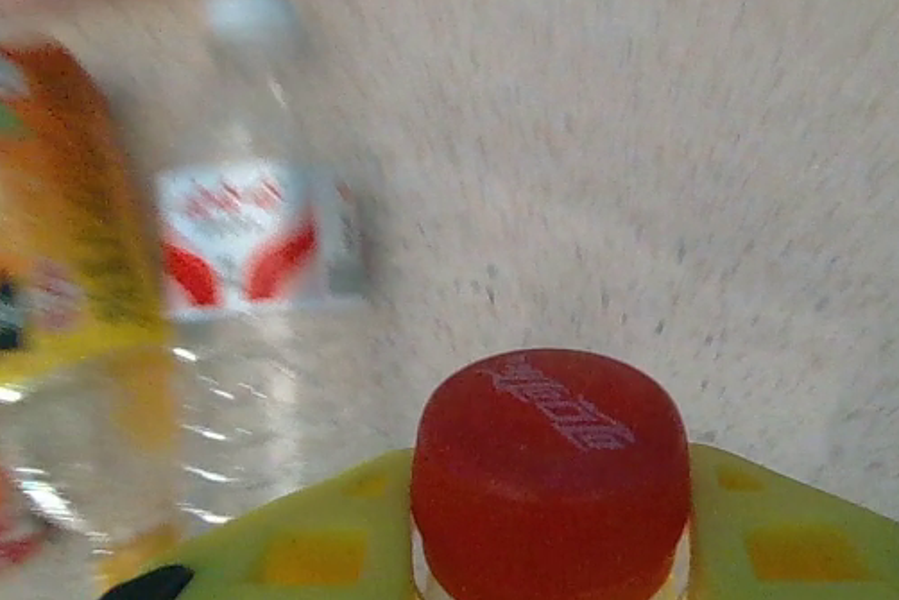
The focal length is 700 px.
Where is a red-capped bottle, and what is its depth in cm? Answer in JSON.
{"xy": [552, 461], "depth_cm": 6.9}
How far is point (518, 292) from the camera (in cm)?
28.9
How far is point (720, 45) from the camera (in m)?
0.299
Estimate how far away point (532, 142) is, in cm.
29.6
